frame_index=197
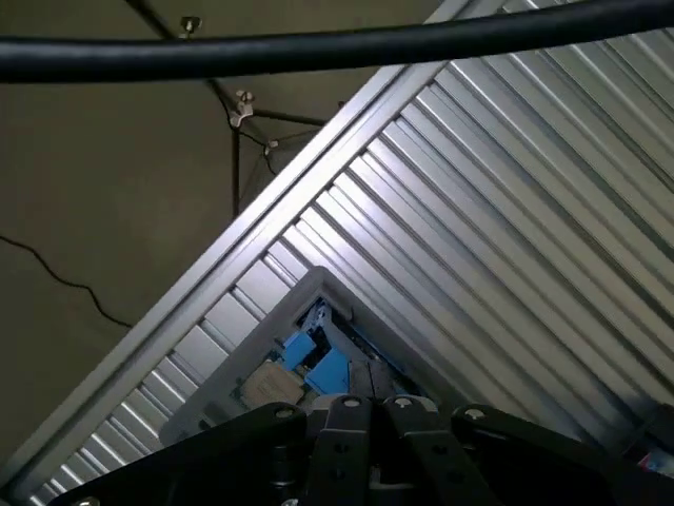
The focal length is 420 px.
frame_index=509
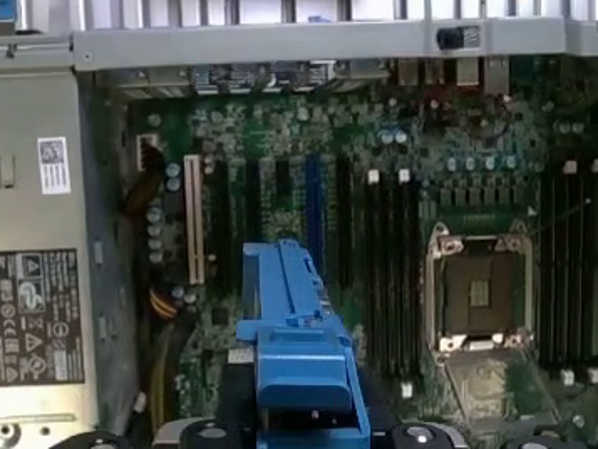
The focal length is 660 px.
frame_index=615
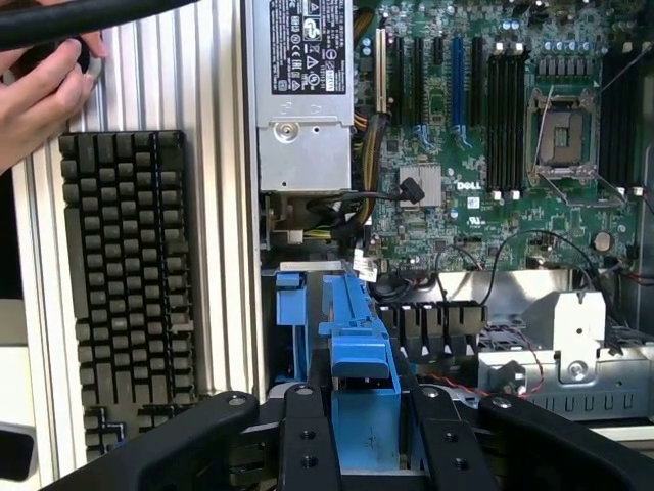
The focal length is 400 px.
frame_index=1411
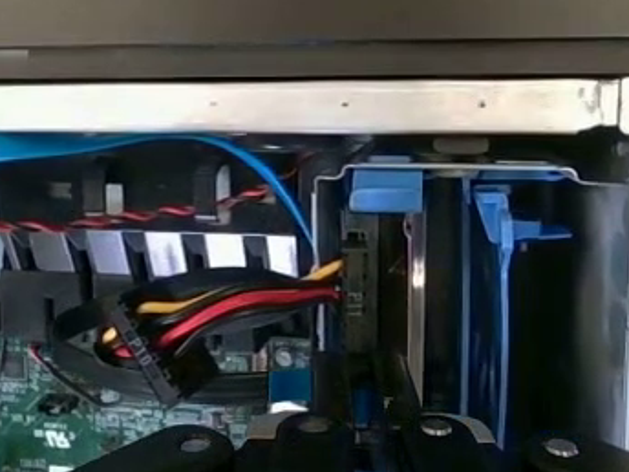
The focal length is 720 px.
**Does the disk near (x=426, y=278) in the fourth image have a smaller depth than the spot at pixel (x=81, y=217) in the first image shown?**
Yes

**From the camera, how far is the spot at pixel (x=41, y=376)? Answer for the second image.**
11.9 inches

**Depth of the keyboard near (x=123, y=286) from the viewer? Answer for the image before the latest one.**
16.3 inches

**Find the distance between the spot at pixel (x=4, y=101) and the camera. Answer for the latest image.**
6.4 inches

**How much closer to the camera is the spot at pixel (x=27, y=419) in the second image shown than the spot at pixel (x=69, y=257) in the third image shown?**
4.2 inches

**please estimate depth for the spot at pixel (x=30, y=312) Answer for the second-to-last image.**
17.6 inches

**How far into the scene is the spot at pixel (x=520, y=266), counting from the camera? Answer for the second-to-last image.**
17.5 inches

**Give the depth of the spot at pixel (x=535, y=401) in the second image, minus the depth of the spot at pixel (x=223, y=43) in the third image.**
2.8 inches

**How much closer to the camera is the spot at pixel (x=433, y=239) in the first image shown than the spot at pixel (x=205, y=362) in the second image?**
4.4 inches

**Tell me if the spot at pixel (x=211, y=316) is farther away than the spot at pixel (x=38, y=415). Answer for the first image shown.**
No

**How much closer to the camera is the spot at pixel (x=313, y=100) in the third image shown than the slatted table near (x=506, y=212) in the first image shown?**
3.0 inches

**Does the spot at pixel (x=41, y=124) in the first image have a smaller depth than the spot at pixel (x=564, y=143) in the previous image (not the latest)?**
No

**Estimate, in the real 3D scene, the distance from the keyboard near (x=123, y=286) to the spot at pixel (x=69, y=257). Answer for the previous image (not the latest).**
2.5 inches

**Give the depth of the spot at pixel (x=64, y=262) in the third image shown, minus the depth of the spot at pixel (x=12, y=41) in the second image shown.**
6.2 inches

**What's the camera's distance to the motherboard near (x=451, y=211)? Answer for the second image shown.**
18.5 inches

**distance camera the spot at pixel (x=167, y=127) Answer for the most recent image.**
6.2 inches

